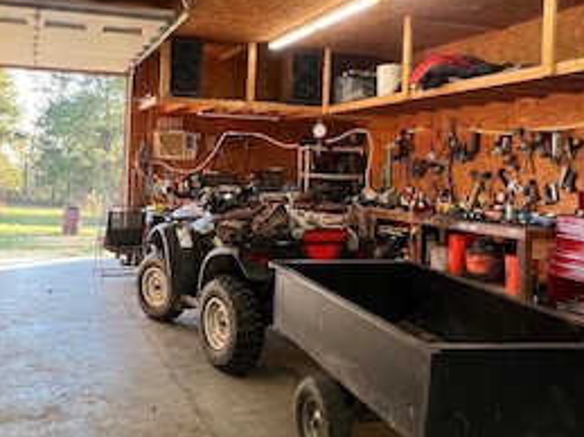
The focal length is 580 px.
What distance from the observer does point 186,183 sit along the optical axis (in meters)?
7.80

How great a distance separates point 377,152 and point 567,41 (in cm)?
303

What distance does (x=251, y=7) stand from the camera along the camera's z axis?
6.18 meters

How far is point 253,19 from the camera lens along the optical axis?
21.8ft

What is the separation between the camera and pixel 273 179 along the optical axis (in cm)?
826

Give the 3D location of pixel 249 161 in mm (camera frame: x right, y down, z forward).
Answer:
(-785, -945, 9049)

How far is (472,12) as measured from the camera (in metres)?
6.61

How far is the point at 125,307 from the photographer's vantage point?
18.0 feet

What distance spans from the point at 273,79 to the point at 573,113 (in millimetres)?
4167

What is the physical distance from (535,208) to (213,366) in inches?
161

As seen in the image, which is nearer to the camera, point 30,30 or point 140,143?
point 30,30

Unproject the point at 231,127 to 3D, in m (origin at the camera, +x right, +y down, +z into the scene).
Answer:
(-1.05, -1.47, 8.92)

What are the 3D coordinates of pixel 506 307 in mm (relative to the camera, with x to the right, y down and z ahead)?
(985, 411, 3158)

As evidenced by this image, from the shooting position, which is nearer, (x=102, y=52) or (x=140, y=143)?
(x=102, y=52)

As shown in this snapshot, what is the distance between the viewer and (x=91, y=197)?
616 inches

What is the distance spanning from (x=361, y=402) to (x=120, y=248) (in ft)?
17.2

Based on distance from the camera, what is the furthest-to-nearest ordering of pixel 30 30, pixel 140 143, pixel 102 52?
pixel 140 143 → pixel 102 52 → pixel 30 30

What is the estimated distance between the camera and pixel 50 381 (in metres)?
3.46

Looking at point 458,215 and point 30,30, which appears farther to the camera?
point 458,215

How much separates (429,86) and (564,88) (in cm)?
117

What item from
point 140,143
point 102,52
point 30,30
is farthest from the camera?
point 140,143

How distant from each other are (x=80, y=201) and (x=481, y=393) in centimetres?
1509

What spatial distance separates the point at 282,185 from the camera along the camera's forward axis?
840cm
